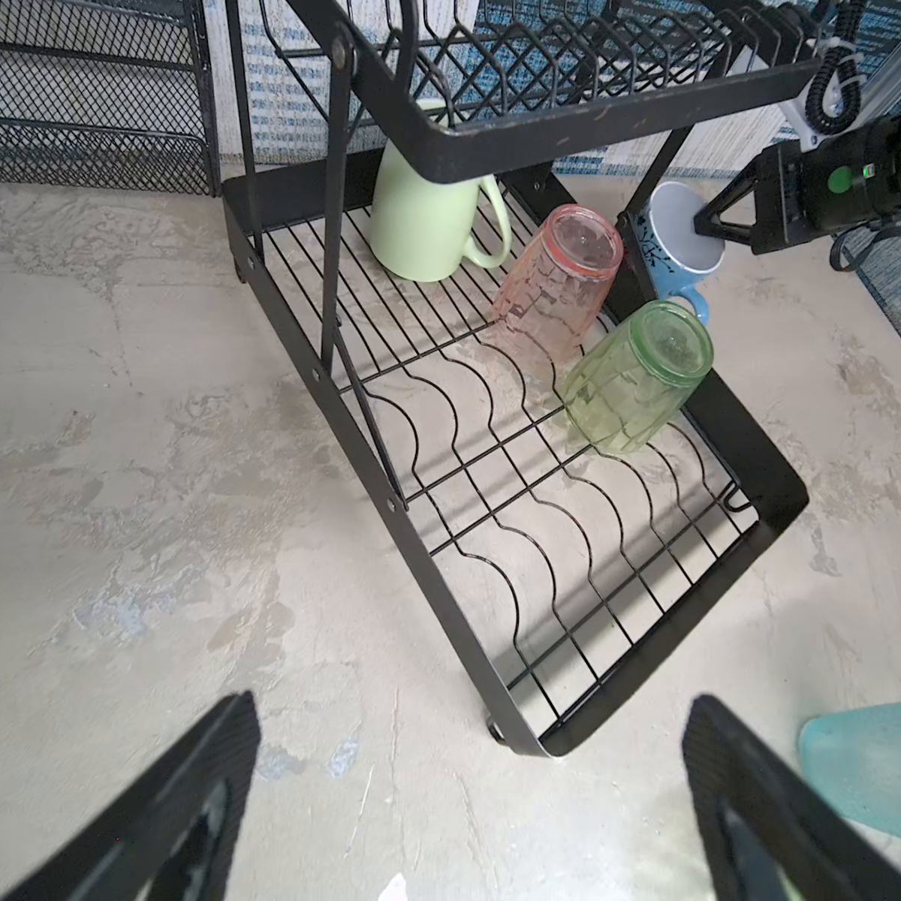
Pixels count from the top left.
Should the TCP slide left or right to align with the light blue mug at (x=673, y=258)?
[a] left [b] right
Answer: [b] right
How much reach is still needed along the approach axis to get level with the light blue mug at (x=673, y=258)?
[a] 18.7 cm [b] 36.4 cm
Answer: [b] 36.4 cm
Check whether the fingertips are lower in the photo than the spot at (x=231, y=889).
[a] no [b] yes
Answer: [a] no
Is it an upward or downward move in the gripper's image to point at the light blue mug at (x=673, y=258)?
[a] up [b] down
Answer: [a] up
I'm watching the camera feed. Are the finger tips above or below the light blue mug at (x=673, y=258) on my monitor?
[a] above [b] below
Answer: [b] below
